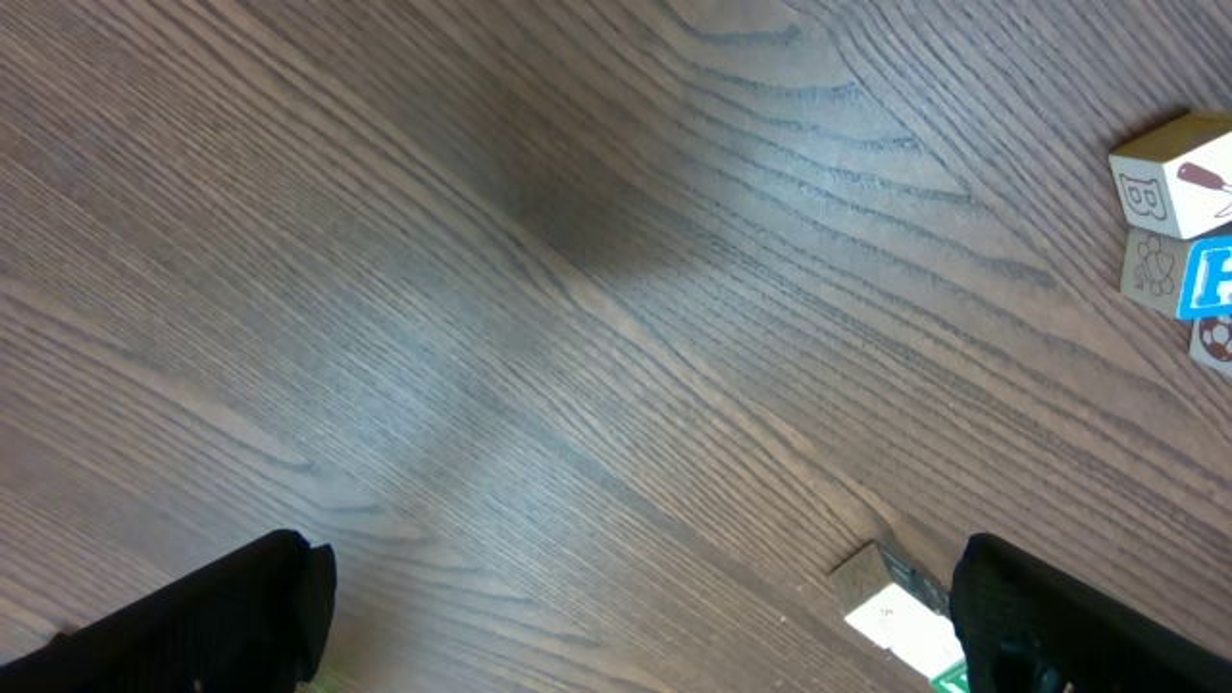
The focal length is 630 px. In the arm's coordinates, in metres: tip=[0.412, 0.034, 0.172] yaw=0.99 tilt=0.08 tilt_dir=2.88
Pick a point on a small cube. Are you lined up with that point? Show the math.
Small cube: at (1175, 164)
Where the gripper would land: (627, 269)
Error right in the image ~ 0.181 m
Error up in the image ~ 0.049 m
Image right, in the arm's axes = (cos(yaw), sin(yaw)) = (cos(0.99), sin(0.99)) = (0.549, 0.836)
Image up, in the arm's axes = (-sin(yaw), cos(yaw)) = (-0.836, 0.549)
Move = error right * image right + error up * image up = 0.181 * (0.549, 0.836) + 0.049 * (-0.836, 0.549) = (0.058, 0.178) m
Goal = tip + move = (0.412, 0.034) + (0.058, 0.178) = (0.470, 0.212) m
Distance to move = sqrt(0.058**2 + 0.178**2) = 0.187 m
Lined up (within 0.02 m)? 0.187 >= 0.02, so no
